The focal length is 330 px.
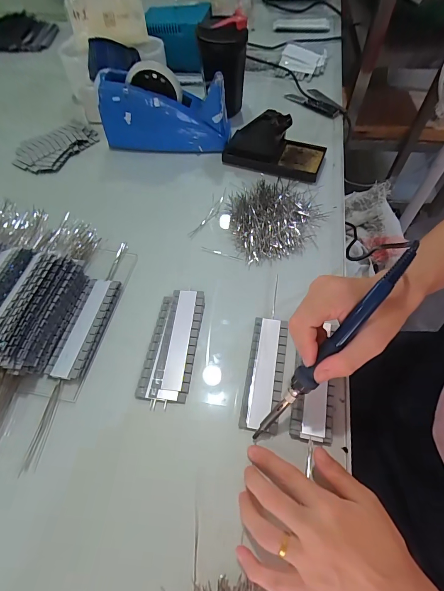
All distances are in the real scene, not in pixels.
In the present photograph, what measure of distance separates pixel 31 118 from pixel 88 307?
47.2 centimetres

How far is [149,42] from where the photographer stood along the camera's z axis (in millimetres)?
575

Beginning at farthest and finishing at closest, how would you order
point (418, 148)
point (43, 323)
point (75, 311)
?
point (418, 148)
point (75, 311)
point (43, 323)

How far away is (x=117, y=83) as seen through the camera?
1.661 feet

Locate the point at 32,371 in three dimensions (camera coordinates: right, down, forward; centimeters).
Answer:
(-20.6, 8.3, 35.7)

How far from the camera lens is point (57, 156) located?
0.56 m

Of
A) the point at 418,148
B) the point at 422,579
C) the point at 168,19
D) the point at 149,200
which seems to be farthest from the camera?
the point at 418,148

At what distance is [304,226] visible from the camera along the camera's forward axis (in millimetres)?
474

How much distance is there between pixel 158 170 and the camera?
55.9 cm

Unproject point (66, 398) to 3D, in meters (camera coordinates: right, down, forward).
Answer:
(-0.169, 0.112, 0.357)

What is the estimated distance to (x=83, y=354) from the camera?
36.8cm

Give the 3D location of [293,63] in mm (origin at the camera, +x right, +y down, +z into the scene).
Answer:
(160, -518, 733)

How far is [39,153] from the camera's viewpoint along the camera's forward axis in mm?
569

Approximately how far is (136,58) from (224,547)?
68.1 centimetres

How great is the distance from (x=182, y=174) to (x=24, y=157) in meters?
0.28

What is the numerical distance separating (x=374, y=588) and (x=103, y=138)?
0.69 metres

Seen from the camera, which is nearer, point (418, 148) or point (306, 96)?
point (306, 96)

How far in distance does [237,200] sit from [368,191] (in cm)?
68.4

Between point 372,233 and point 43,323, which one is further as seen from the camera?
point 372,233

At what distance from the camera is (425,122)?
1.20 meters

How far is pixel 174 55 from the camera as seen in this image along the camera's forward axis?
2.343ft

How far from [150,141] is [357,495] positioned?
0.57m
